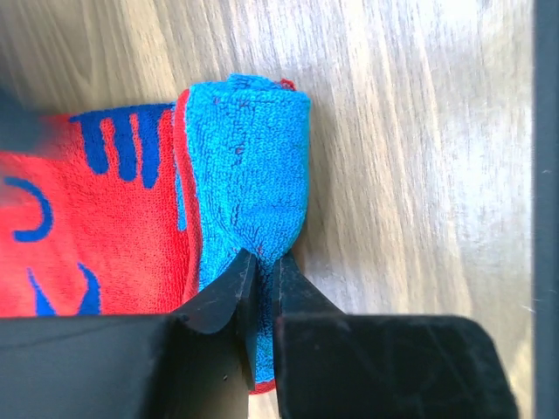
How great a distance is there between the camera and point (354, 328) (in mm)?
33

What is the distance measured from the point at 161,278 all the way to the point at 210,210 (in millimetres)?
59

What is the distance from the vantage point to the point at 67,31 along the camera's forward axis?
15.7 cm

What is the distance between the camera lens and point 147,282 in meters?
0.173

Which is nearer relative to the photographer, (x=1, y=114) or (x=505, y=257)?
(x=505, y=257)

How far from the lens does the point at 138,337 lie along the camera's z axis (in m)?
0.033

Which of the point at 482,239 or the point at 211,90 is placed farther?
the point at 482,239

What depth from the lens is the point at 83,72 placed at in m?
0.161

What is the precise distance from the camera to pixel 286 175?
12.4cm

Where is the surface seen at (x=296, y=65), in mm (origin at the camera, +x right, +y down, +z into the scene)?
(6, -61, 139)

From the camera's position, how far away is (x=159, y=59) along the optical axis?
151mm

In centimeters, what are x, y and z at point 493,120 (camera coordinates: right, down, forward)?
(8.1, -3.6, 12.9)

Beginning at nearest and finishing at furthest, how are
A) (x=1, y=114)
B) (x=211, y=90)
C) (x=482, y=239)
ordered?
1. (x=211, y=90)
2. (x=482, y=239)
3. (x=1, y=114)

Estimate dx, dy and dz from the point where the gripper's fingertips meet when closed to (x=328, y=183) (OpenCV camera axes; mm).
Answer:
(26, -30, 1)

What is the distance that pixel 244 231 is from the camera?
5.00 inches

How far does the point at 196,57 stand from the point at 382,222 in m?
0.108

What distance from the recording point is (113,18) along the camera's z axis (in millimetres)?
151

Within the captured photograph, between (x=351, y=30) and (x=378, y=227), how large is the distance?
8.1 centimetres

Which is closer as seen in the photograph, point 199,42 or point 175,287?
point 199,42

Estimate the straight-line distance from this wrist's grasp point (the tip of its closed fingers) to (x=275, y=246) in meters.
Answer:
0.025

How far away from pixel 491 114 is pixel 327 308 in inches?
4.07

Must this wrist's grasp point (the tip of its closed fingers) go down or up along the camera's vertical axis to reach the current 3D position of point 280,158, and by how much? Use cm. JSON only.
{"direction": "up", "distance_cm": 3.6}

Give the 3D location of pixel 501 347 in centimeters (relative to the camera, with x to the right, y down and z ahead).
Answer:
(10.0, 6.1, 15.4)

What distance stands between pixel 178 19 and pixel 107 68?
0.138 ft

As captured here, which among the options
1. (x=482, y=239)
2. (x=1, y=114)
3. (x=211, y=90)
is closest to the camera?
(x=211, y=90)

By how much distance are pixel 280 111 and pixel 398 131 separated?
0.168 feet

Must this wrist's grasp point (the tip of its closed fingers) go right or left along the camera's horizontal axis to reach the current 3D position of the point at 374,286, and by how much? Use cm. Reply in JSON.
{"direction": "right", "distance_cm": 4.9}
